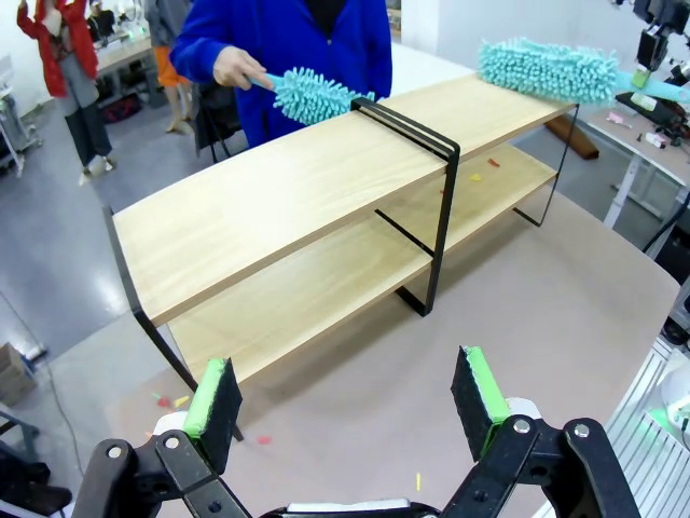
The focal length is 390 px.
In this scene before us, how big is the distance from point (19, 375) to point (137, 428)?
1.27 m

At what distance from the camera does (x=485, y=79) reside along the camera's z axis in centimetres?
66.6

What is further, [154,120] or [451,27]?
[154,120]

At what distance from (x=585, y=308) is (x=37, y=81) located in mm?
5337

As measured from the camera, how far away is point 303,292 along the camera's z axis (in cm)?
57.8

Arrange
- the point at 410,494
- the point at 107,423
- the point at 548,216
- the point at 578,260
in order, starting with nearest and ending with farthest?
the point at 410,494 → the point at 578,260 → the point at 548,216 → the point at 107,423

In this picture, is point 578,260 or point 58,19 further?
point 58,19

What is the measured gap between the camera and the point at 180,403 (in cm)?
59.7

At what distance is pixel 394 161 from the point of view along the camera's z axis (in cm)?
47.7

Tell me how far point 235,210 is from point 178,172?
7.452ft

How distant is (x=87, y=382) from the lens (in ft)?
4.51

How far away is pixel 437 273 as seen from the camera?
0.63 metres

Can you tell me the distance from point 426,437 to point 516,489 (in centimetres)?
17.4

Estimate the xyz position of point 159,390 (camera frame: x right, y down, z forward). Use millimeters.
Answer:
(-328, 221, 615)

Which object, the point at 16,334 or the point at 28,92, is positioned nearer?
the point at 16,334

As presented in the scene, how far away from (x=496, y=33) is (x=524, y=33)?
1.173 feet

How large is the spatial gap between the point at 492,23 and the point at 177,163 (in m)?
2.23

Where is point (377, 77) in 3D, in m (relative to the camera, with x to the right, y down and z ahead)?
(0.081, -0.460, 0.884)

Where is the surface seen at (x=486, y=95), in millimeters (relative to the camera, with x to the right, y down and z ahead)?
(250, -299, 617)

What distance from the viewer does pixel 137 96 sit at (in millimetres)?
3333

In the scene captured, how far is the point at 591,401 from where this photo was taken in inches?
22.82

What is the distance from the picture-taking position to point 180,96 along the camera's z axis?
252.5cm

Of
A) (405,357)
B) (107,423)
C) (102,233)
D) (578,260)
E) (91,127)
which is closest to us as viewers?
(405,357)
